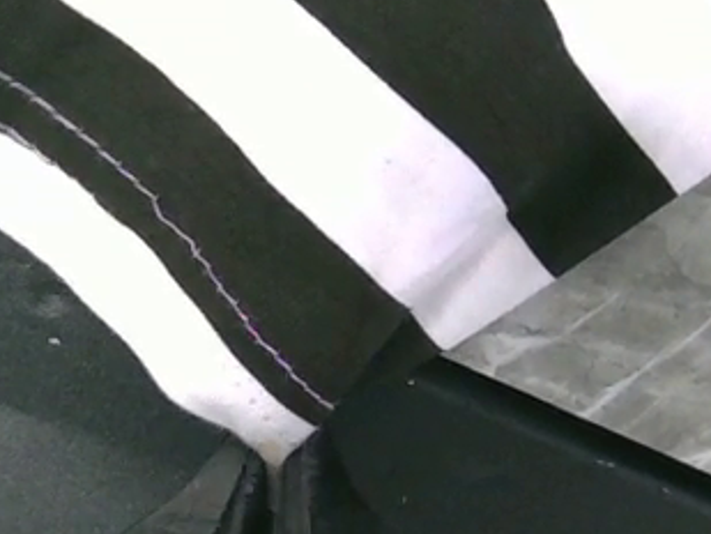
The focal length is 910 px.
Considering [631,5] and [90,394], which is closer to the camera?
[631,5]

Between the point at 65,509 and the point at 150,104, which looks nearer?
the point at 150,104

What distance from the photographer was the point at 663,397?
0.15m

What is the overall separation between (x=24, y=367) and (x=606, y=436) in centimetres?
9.8

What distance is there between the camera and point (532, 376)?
0.15 metres

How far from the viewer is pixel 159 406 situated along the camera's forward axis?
0.15 meters

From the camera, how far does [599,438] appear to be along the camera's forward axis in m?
0.15

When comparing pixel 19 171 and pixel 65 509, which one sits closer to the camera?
pixel 19 171

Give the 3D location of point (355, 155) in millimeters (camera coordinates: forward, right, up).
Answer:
(121, 0, 15)

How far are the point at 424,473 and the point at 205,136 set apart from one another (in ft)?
0.23

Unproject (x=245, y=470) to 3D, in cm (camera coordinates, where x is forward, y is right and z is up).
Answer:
(11.5, -1.4, -2.6)

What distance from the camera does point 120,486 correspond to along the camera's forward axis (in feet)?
0.50

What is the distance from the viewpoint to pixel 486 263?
13.0 centimetres

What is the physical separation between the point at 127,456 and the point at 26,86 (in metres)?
0.06

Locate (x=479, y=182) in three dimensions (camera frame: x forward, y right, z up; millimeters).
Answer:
(123, 17, 11)

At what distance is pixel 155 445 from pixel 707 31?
104 mm

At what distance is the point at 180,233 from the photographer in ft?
0.41

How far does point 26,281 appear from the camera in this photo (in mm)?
140

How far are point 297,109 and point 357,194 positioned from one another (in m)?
0.01

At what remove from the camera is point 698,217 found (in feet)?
0.45

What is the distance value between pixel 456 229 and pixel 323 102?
25 mm
